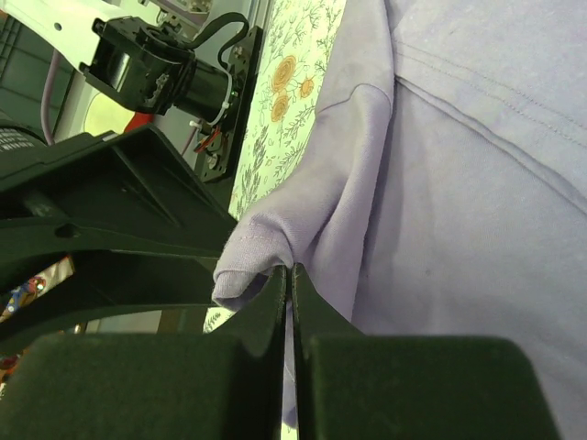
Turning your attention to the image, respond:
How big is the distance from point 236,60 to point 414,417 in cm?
49.3

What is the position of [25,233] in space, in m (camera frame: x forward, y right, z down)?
(0.130, -0.098, 0.003)

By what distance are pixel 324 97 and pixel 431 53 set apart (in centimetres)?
7.0

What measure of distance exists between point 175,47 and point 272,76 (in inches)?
3.96

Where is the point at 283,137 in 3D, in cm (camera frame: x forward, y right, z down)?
(32.7, -0.9, -7.8)

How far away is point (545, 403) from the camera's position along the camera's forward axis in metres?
0.030

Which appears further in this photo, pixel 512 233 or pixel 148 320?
pixel 148 320

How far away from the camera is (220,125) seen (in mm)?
436

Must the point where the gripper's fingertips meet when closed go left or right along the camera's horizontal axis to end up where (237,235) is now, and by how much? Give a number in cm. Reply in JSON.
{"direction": "left", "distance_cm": 2.2}

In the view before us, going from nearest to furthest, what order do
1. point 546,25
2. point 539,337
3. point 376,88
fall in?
point 539,337 → point 546,25 → point 376,88

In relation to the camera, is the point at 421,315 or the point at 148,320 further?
the point at 148,320

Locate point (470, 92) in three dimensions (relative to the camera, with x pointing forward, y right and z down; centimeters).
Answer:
(18.3, 9.1, -6.8)

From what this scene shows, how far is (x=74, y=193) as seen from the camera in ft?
0.507

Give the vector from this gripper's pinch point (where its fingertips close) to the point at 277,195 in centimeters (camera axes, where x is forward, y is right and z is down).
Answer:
(1.7, -0.6, -3.2)

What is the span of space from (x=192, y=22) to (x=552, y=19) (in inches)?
27.30

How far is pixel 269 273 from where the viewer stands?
0.139 m

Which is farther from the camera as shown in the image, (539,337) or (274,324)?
(539,337)

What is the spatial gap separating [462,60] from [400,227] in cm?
9.6

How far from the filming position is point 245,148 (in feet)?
1.259

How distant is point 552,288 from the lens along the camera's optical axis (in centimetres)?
13.5

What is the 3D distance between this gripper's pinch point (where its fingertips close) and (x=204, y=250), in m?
0.042

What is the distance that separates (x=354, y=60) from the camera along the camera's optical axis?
0.773ft

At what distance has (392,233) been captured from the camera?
20.3 cm

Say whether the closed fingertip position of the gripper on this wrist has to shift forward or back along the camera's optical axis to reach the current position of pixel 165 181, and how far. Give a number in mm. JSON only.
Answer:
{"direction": "forward", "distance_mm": 28}

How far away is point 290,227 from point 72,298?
4.83 inches

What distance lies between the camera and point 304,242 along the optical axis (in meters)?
0.157

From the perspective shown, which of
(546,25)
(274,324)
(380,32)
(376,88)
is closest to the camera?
(274,324)
